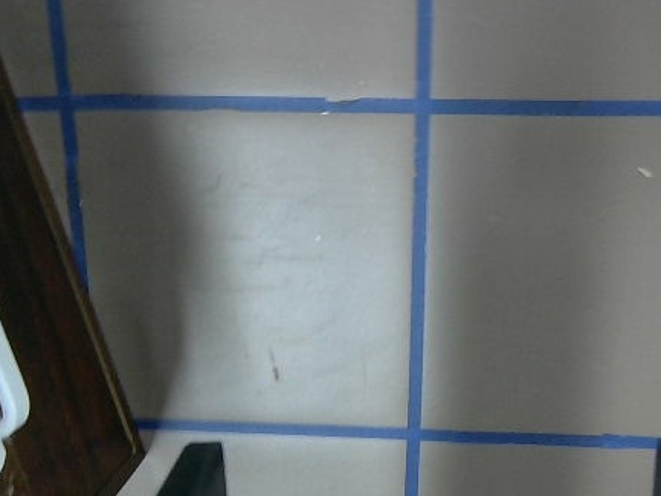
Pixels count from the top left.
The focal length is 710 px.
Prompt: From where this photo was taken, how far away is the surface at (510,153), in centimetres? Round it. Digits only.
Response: 47

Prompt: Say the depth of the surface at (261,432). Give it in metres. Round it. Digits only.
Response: 0.53

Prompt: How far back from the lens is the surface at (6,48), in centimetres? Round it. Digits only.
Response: 49

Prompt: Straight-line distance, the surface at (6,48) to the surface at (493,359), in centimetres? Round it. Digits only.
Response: 39

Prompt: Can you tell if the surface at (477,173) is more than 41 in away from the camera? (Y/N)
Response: N

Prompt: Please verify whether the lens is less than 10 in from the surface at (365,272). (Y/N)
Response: N

